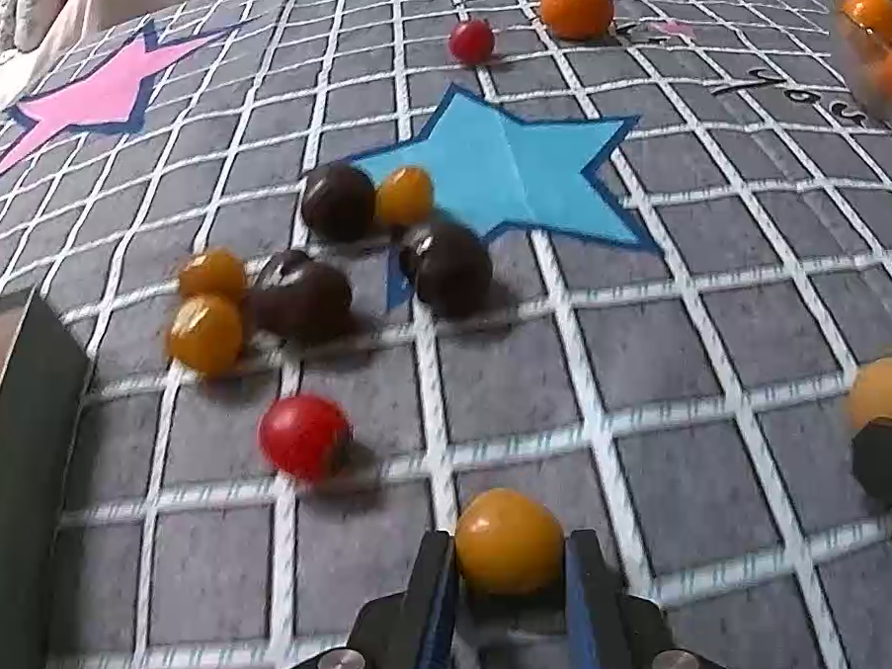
Operator: Let me know the depth of the loose red fruit at 303,438. A rough figure will do.
Robot: around 13 centimeters
Operator: Find the true width of the loose red fruit at 303,438. A rough figure will do.
Robot: around 2 centimeters
Operator: How broad is the small orange fruit at 510,556? A rough figure will do.
Robot: around 2 centimeters
Operator: For the log: distance between the tangerine at 578,7 and the loose red fruit at 303,438? A rough figure will do.
Robot: around 26 centimeters
Operator: the tangerine at 578,7 or the small orange fruit at 510,556 nearer to camera
Robot: the small orange fruit
Operator: How far does the camera sit from the sorting box at 11,430? A rough figure will do.
Robot: around 12 centimeters
